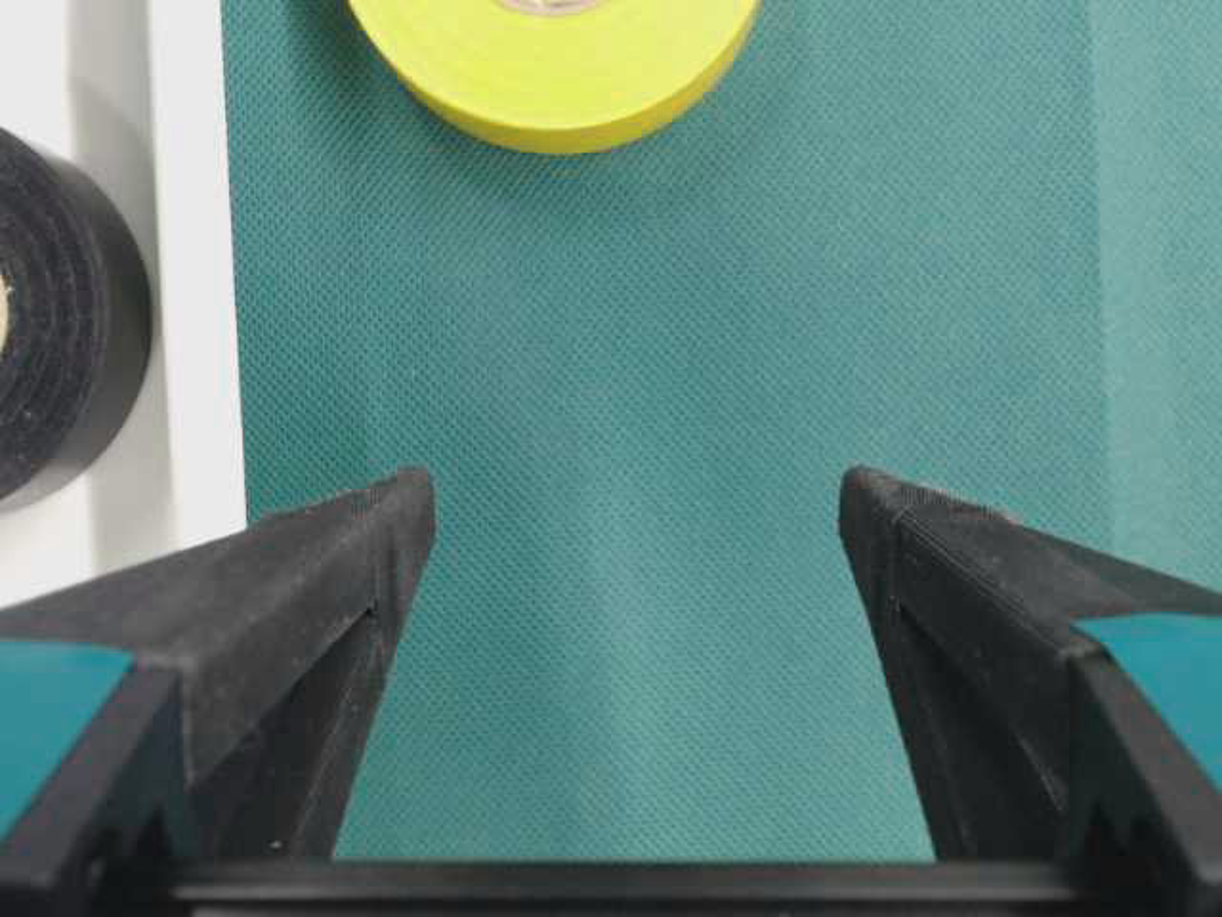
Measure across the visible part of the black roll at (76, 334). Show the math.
Actual size ≈ 5.2 cm
Opposite edges: (76, 169), (76, 476)
Size in the image = 476 - 169 = 307 px
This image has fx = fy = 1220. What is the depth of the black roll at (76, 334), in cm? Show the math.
Distance from the camera = focal length × actual size / size in the image = 1220 × 5.2 / 307 = 20.7 cm
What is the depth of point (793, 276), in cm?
21.7
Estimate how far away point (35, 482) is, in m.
0.199
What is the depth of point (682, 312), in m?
0.217
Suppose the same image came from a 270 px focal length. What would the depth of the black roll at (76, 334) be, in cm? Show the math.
Distance from the camera = focal length × actual size / size in the image = 270 × 5.2 / 307 = 4.6 cm
